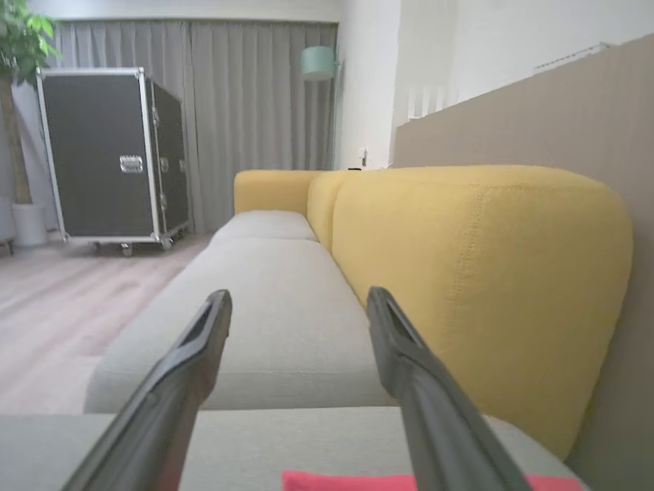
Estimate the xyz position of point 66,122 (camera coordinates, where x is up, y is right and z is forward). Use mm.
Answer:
(846, -1772, 2159)

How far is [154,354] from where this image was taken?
1.783 feet

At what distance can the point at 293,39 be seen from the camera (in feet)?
10.99

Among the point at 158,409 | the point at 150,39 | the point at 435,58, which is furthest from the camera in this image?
the point at 150,39

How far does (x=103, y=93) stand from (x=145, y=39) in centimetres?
136.4

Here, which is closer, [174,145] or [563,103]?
[563,103]

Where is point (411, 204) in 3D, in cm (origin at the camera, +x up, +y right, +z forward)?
(8.0, 16.4, 69.2)

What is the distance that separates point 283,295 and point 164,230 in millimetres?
2067

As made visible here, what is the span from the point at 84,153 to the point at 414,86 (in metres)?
2.16

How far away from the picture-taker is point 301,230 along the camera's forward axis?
1869 mm

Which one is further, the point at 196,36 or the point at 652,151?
the point at 196,36

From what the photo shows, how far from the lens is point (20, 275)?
1.93 meters

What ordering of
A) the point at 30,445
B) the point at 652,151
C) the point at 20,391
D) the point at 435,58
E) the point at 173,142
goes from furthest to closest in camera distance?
1. the point at 173,142
2. the point at 435,58
3. the point at 20,391
4. the point at 652,151
5. the point at 30,445

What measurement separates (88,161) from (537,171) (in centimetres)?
265.0

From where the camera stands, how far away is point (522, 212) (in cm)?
50.1

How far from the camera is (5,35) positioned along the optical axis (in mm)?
2201

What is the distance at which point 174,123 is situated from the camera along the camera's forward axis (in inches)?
111.79

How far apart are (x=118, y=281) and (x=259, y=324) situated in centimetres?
167.3

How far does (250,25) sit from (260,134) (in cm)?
98.8

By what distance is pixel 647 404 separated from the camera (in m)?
0.51

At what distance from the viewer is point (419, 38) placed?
66.10 inches

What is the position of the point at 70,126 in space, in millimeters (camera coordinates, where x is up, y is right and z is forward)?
(820, -1749, 2168)

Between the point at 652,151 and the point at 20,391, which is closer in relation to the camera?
the point at 652,151
